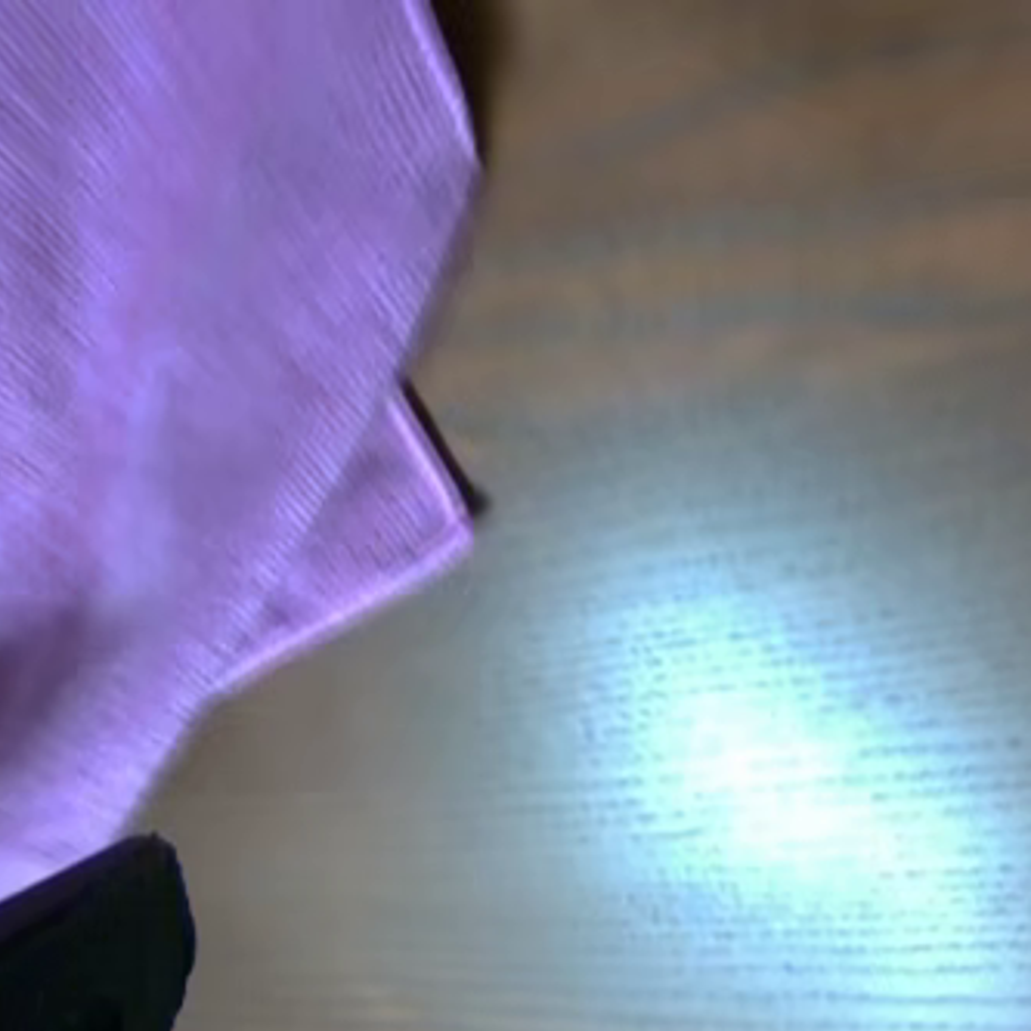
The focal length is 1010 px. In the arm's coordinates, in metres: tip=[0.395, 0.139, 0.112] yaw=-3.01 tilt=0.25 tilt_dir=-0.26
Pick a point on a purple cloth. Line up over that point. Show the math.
Purple cloth: pixel (69, 218)
Going straight down, the gripper lands at: (801, 541)
Gap right in the image ≈ -0.163 m
Gap up in the image ≈ 0.061 m
Image right, in the arm's axes = (cos(yaw), sin(yaw)) = (cos(-3.01), sin(-3.01)) = (-0.991, -0.131)
Image up, in the arm's axes = (-sin(yaw), cos(yaw)) = (0.131, -0.991)
Move = gap right * image right + gap up * image up = -0.163 * (-0.991, -0.131) + 0.061 * (0.131, -0.991) = (0.170, -0.039) m
Target = tip + move = (0.395, 0.139) + (0.170, -0.039) = (0.565, 0.100) m
Distance to move = sqrt(0.170^2 + (-0.039)^2) = 0.174 m
Lined up before the move (within 0.02 m)? 0.174 >= 0.02, so no
